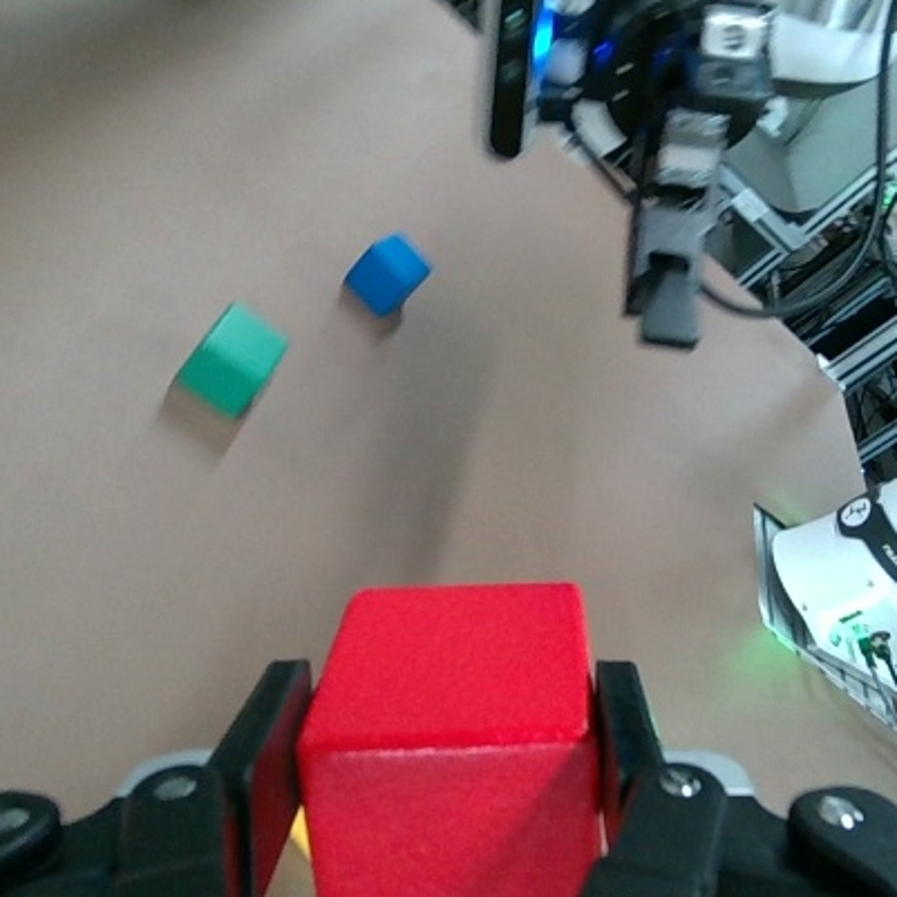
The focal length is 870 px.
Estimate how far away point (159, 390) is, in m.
0.59
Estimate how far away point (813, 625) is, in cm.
98.6
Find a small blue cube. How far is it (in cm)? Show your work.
Location: (385, 278)
Endpoints: (362, 299), (413, 248)
Apparent span = √((413 − 362)² + (299 − 248)²) = 72 px
Physical span ≈ 6.5 cm
Distance from the camera = focal length × physical span ÷ apparent span = 870 × 6.5 ÷ 72 = 78.5 cm
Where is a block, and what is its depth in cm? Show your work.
Location: (448, 759)
Endpoints: (300, 744), (596, 744)
Apparent span = 596 − 300 = 296 px
Physical span ≈ 4.6 cm
Distance from the camera = focal length × physical span ÷ apparent span = 870 × 4.6 ÷ 296 = 13.5 cm
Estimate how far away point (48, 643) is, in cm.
44.9
